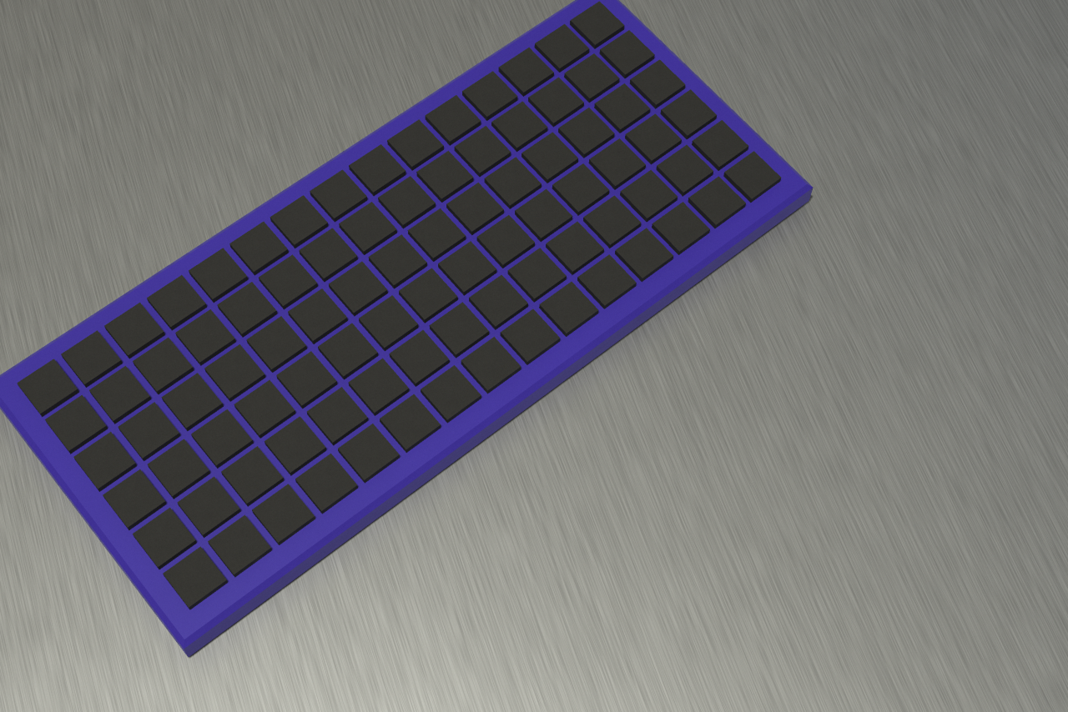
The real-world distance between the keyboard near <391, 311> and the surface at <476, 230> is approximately 0.048m.
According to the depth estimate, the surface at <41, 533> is 0.635m from the camera.
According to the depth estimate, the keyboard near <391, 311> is 0.660m from the camera.
